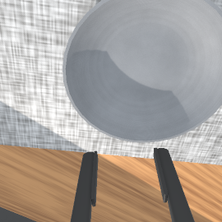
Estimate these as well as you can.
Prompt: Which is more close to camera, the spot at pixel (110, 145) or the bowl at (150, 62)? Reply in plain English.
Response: the bowl at (150, 62)

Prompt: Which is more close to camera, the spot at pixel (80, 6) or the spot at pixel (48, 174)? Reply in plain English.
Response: the spot at pixel (80, 6)

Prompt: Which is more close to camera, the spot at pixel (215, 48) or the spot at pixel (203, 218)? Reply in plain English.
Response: the spot at pixel (215, 48)

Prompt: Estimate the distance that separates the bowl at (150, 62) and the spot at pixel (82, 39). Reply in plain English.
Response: That's roughly 80 millimetres.

